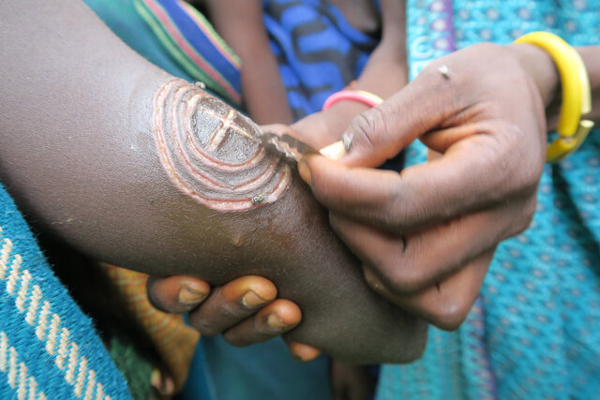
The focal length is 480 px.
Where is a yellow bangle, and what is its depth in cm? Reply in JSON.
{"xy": [570, 94], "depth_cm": 23.0}
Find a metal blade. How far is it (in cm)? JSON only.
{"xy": [285, 145], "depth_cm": 20.6}
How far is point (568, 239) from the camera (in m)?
0.287
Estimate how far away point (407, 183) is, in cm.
17.8
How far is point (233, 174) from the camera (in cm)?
20.2
